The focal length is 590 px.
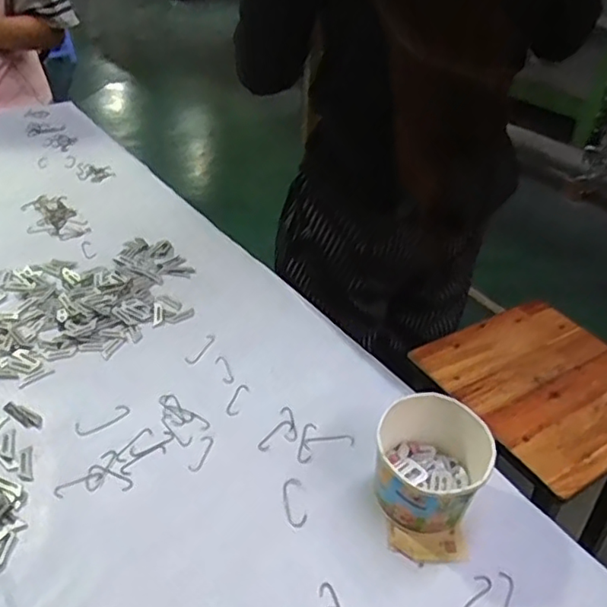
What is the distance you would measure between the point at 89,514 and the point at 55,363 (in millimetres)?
188

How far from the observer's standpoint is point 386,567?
0.449 metres

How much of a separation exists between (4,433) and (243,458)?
218 millimetres

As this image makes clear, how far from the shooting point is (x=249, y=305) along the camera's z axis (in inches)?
27.15

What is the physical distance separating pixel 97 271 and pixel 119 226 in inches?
4.69

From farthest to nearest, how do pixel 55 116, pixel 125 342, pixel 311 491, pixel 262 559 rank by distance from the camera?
1. pixel 55 116
2. pixel 125 342
3. pixel 311 491
4. pixel 262 559

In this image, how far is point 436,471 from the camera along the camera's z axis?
0.496m

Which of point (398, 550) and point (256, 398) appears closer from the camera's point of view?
point (398, 550)

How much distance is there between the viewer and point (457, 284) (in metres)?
0.983

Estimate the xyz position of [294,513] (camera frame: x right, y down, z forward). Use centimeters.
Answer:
(-0.7, 17.2, 48.2)

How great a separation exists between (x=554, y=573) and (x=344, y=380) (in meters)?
0.248

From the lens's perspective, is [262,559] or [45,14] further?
[45,14]

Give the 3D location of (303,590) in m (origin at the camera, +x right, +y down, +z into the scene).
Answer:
(0.000, 0.212, 0.435)

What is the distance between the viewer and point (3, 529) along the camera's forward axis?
458mm

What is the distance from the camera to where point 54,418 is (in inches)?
21.61

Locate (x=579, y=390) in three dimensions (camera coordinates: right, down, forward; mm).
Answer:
(399, 126, 850)

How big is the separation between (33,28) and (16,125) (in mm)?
238

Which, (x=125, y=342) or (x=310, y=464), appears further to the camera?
(x=125, y=342)

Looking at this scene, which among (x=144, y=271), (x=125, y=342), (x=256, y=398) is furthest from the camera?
(x=144, y=271)

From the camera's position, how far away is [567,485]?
2.384 ft

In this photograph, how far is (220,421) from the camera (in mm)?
557

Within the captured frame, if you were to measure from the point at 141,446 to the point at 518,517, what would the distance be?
331mm

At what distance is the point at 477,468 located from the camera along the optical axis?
478 millimetres
